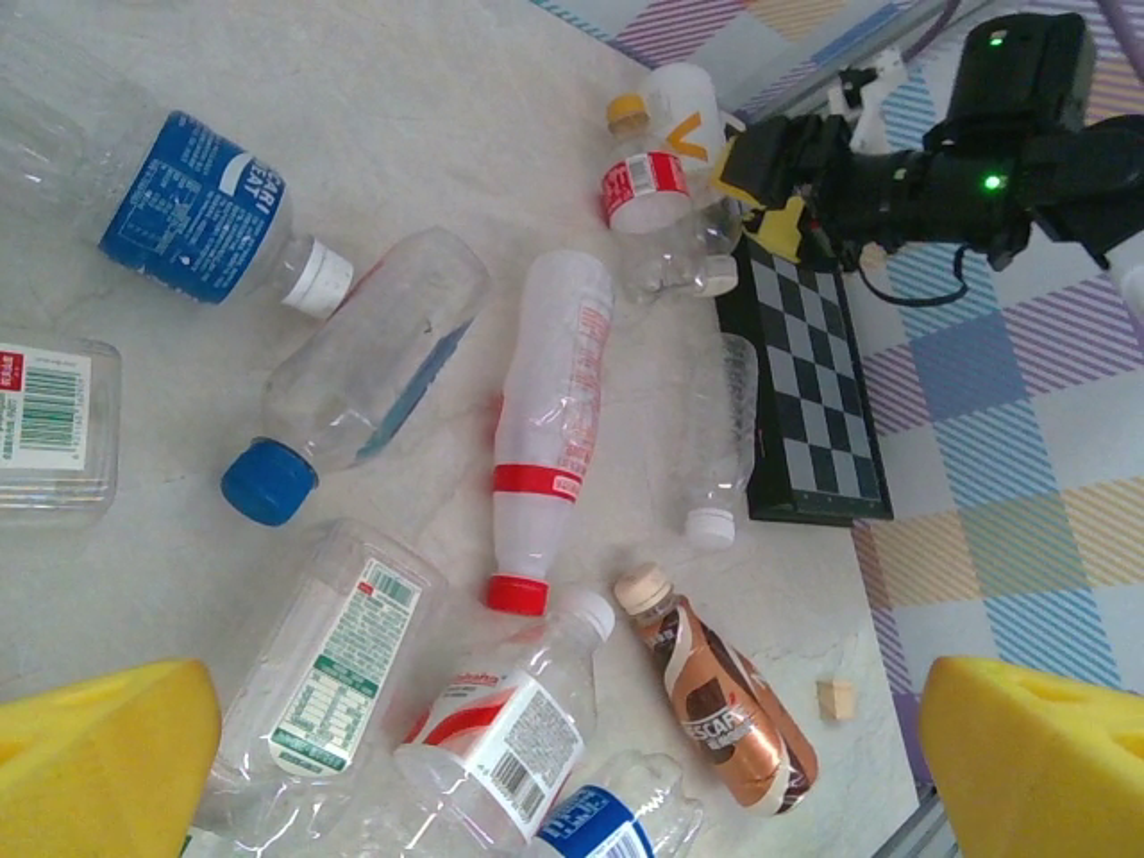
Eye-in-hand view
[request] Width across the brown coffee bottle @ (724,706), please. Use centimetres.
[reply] around 5.6 centimetres
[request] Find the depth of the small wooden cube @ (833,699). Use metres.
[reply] around 0.558 metres
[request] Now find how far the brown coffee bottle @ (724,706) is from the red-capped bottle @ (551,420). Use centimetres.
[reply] around 19.8 centimetres
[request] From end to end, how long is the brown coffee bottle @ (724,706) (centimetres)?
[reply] around 16.6 centimetres
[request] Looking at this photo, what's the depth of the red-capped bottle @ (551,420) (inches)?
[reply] around 14.6 inches
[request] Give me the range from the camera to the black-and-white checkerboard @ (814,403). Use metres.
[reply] around 0.607 metres
